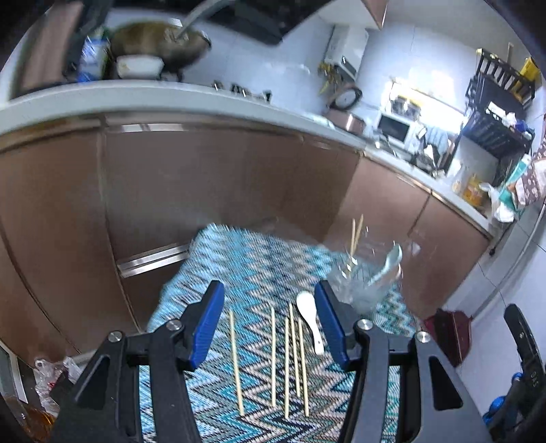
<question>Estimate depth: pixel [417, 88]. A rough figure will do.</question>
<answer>Roughly 107 cm.</answer>
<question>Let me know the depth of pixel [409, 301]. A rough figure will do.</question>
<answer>Roughly 102 cm.</answer>
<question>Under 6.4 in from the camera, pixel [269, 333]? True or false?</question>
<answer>False.</answer>
